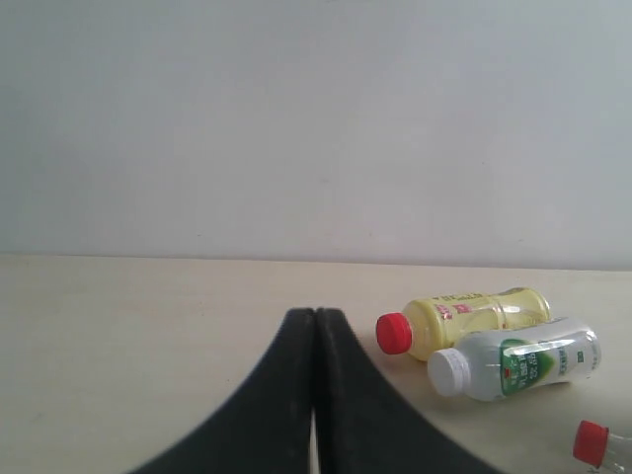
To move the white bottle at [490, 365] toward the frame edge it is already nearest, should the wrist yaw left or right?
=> Left.
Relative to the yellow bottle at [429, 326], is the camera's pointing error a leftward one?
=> Yes.
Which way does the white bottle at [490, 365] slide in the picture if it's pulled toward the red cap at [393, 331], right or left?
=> Left.
